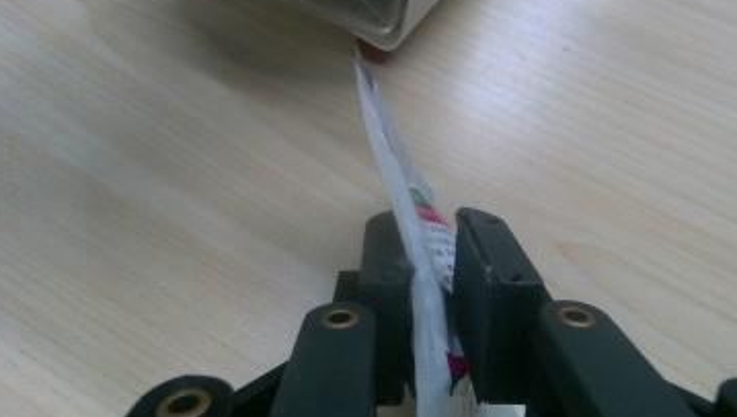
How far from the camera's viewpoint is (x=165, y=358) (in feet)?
0.388

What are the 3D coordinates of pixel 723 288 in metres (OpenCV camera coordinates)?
(0.124, 0.028, 0.148)

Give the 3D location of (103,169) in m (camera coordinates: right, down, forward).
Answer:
(-0.086, -0.013, 0.150)

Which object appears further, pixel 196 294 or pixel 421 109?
pixel 421 109

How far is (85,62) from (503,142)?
0.543 feet

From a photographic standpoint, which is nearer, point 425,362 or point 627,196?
point 425,362

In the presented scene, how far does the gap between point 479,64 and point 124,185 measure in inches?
6.00

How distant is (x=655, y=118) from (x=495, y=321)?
0.575 feet

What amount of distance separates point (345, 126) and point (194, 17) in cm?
8.9

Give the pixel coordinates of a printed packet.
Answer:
(419, 278)

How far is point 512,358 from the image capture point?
0.074 m

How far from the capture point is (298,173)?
15.7cm

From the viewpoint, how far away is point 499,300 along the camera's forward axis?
0.072 metres

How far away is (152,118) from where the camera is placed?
164 millimetres

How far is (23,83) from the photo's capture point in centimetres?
16.7

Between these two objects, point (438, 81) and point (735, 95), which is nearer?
point (438, 81)

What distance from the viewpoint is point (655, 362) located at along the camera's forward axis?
0.430 feet

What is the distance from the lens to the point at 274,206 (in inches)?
5.83
